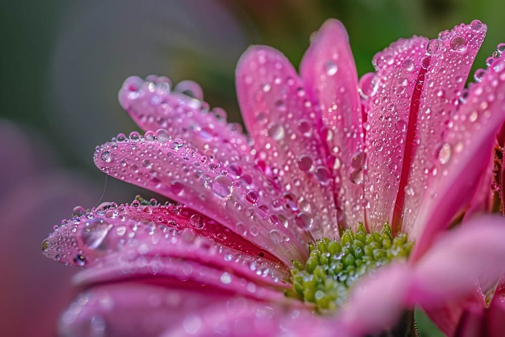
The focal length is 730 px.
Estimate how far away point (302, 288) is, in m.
0.063
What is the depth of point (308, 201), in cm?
7.2
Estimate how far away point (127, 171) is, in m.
0.063
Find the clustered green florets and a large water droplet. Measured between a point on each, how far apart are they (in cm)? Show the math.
Clustered green florets: pixel (344, 263), depth ≈ 6.5 cm
Large water droplet: pixel (95, 233), depth ≈ 5.7 cm
Difference in the image plane ≈ 2.1 cm
Depth difference = 6.5 − 5.7 = 0.8 cm
Straight-line distance = √(difference in the image plane² + depth difference²) = √(2.1² + 0.8²) = 2.2 cm
